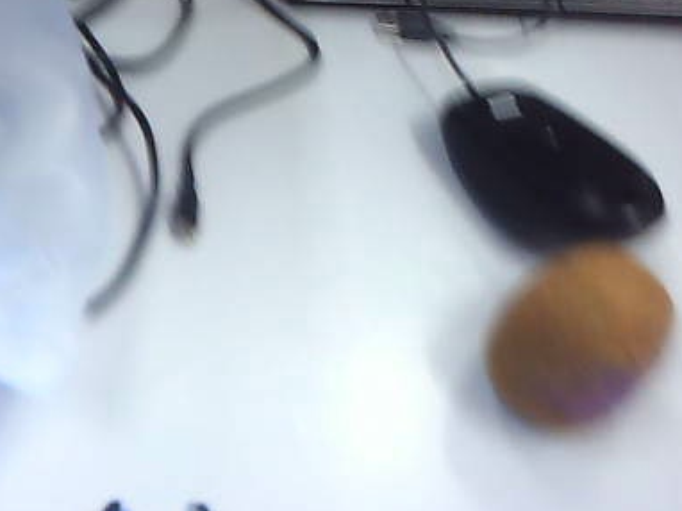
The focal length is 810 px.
Which way should the wrist camera pan, left or right, to bring the kiwi to the middle of the image?
right
Which side of centre, right or left, is the only one the black mouse is present in?
right
If paint floods the photo upward from the bottom, does the black mouse stay clear of it longer than the kiwi?
yes
